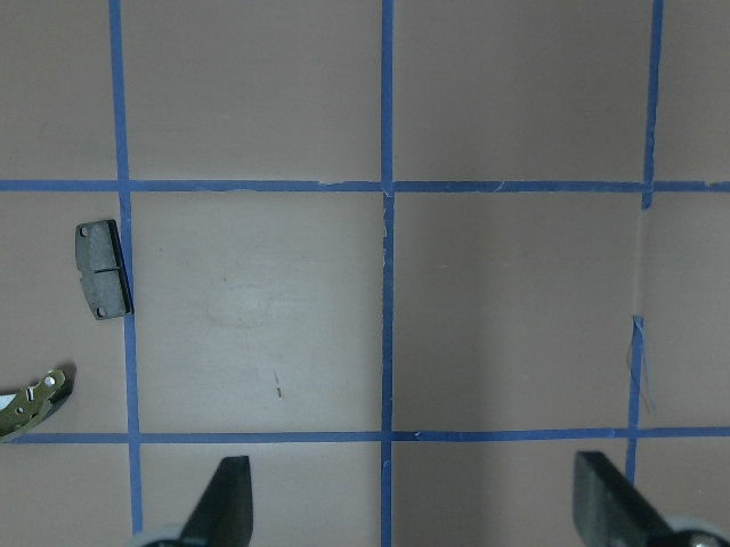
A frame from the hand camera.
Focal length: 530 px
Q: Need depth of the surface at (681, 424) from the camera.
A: 51.9 cm
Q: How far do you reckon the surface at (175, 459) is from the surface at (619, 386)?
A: 43.5 cm
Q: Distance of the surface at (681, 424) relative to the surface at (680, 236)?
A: 18.5 cm
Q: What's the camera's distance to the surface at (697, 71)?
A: 48.2 cm
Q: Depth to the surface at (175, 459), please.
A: 50.9 cm
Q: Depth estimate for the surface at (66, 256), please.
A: 48.5 cm
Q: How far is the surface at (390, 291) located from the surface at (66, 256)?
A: 30.0 cm
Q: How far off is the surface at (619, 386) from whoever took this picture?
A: 51.2 cm
